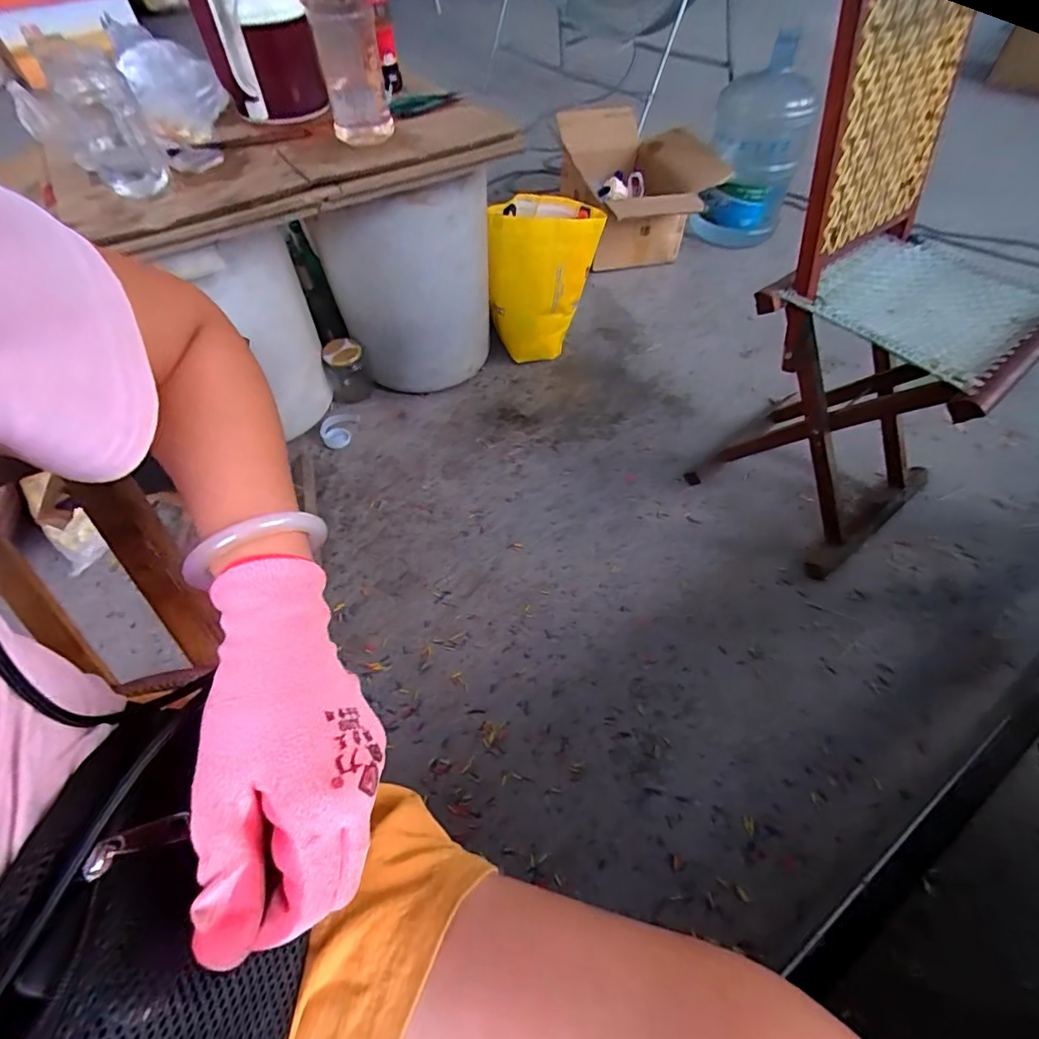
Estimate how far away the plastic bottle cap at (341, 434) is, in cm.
118.0
